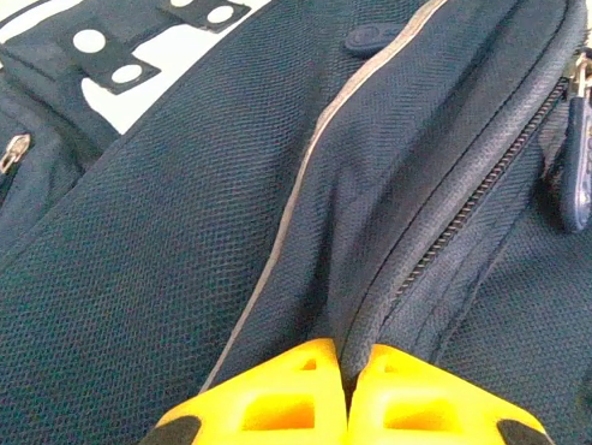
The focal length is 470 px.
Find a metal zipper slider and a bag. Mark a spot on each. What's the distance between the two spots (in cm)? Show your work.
Metal zipper slider: at (19, 143), depth ≈ 21.3 cm
Bag: at (371, 171), depth ≈ 12.1 cm
Gap across the image ≈ 15.5 cm
Depth gap = 21.3 - 12.1 = 9.2 cm
Straight-line distance = √(gap across the image² + depth gap²) = √(15.5² + 9.2²) = 18.0 cm
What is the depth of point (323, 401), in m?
0.07
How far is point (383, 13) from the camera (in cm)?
17.0
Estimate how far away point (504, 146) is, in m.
0.10
